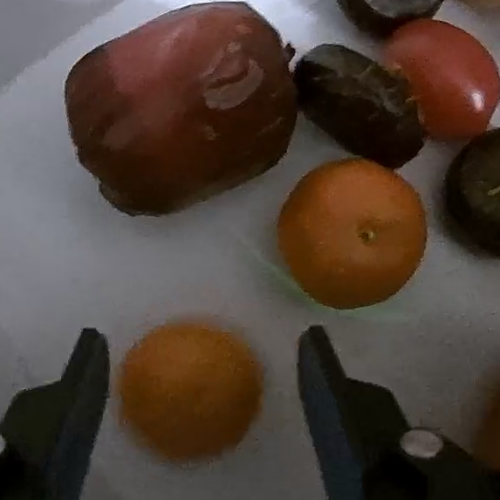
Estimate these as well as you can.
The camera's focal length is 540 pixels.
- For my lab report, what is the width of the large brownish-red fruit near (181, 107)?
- The real-world width of the large brownish-red fruit near (181, 107) is close to 6.0 cm.
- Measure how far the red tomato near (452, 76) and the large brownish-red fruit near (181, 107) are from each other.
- The actual distance between the red tomato near (452, 76) and the large brownish-red fruit near (181, 107) is close to 8.4 cm.
